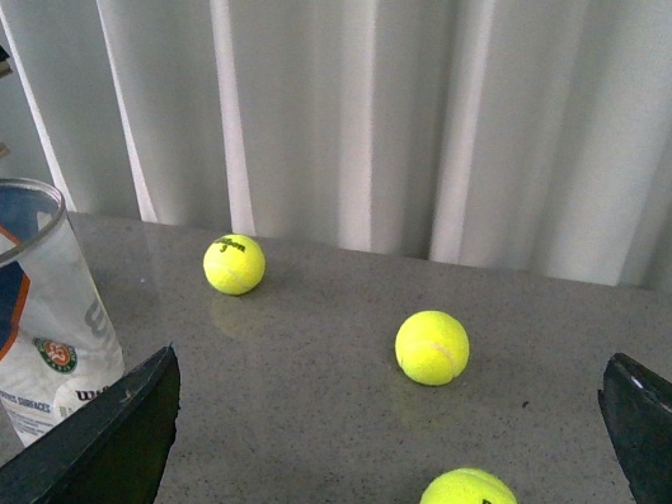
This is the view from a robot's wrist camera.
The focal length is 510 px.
Which is the more distant of the surface at (40, 106) and the surface at (606, 48)?
surface at (40, 106)
Give the depth of the surface at (29, 133) relative to the camera. Give it in cm. A rough figure will do. Digits only.
74
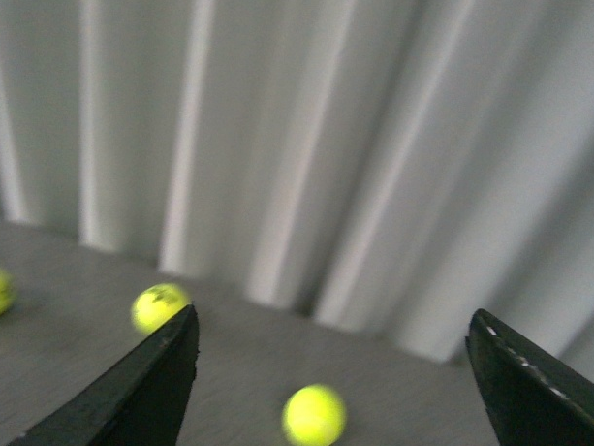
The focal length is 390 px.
Give the depth of the surface at (230, 307) relative to the camera. Give it in cm. A rough figure will do. Digits only.
62
